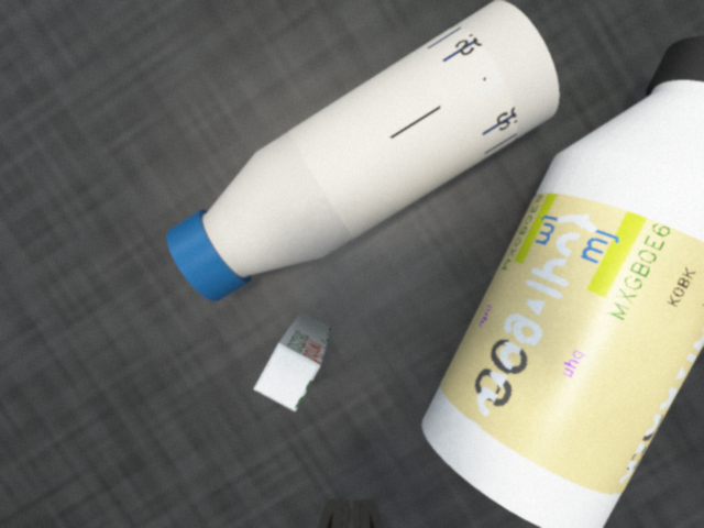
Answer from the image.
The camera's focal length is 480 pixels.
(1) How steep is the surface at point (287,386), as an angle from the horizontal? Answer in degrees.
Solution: 0°
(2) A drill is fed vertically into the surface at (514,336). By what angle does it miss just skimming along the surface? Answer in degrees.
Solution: 37°
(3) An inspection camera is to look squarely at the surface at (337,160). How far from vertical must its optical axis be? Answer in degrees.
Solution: 5°
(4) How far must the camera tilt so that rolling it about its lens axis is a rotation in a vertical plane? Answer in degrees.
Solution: 85°
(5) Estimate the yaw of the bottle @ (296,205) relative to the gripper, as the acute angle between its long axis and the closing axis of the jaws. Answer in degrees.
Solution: 32°
